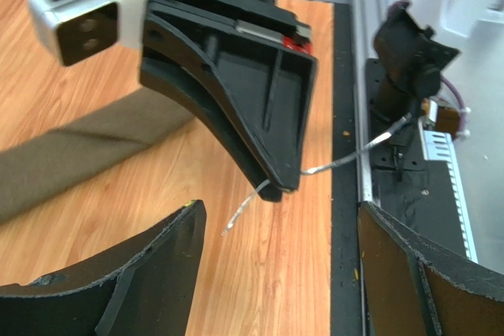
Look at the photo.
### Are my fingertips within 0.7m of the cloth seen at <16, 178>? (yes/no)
yes

